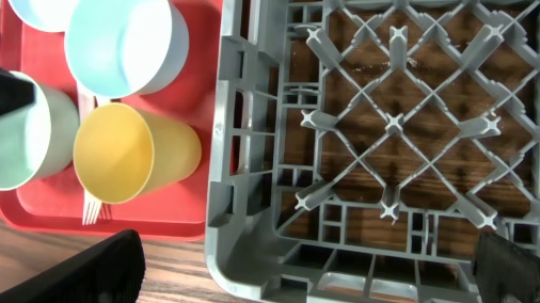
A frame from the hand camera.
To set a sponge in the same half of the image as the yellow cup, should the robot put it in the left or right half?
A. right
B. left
B
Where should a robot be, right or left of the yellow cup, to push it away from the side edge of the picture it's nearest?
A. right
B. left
B
